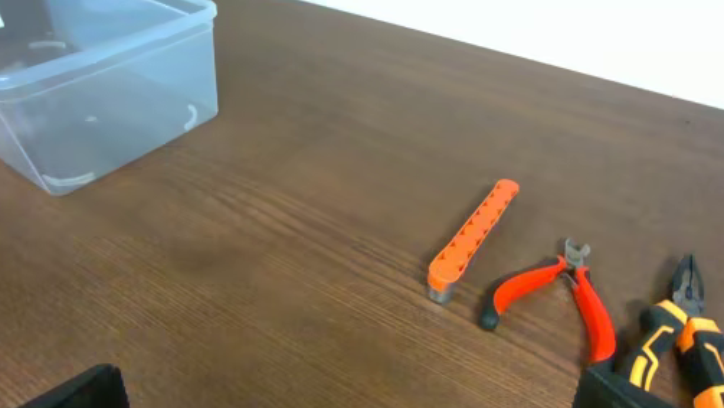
What depth does the camera see the spot at pixel <255, 19> at? Round it. 64 cm
Tell me how far it is between the orange bar at <475, 238> and the spot at pixel <541, 29>. Round it. 37 cm
Please estimate how far the spot at pixel <55, 201> lies from the spot at pixel <88, 255>. Round it. 7 cm
I'd like the distance from the camera to the spot at pixel <541, 29>. Round it. 57 cm
Note to self: check how much farther the spot at pixel <425, 129> is from the camera than the spot at pixel <88, 255>. Round it. 15 cm
Can you tell how far the orange bar at <475, 238> is from the camera? Round it. 31 cm
